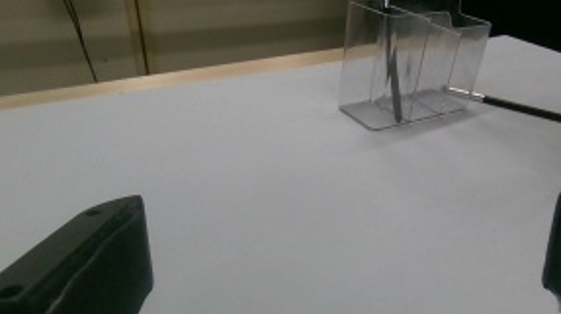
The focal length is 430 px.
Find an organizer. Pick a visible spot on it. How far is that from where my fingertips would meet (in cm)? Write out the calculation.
Where the fingertips would meet: at (341, 212), depth ≈ 11.4 cm
Organizer: at (415, 41), depth ≈ 34.4 cm
Ahead = object depth - fingertip depth = 34.4 - 11.4 = 23.0 cm
Right of the fingertips ≈ 8.0 cm
Down from the fingertips ≈ -12.3 cm
Straight-line distance = √(ahead² + right² + down²) = √(23.0² + 8.0² + (-12.3)²) = 27.3 cm
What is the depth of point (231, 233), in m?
0.259
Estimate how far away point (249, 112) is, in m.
0.399
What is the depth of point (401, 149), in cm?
35.6
